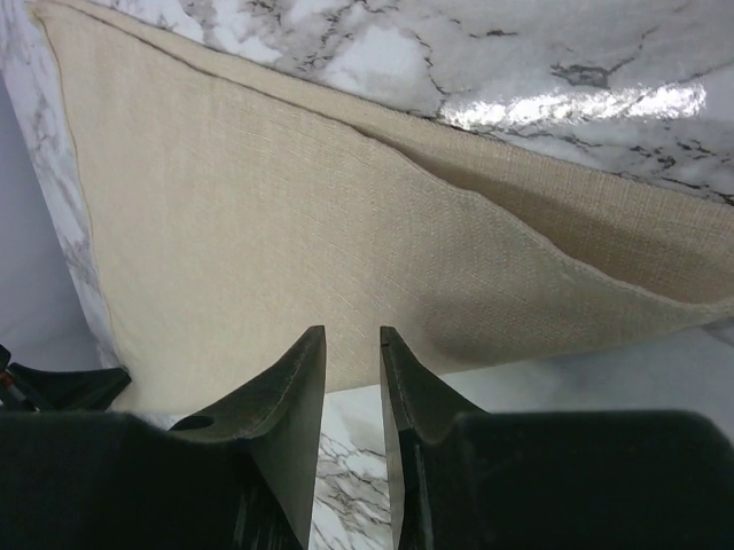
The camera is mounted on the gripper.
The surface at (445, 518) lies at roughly 0.049m from the camera.
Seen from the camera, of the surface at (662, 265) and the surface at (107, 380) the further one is the surface at (107, 380).
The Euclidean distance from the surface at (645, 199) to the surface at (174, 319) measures 0.344m.
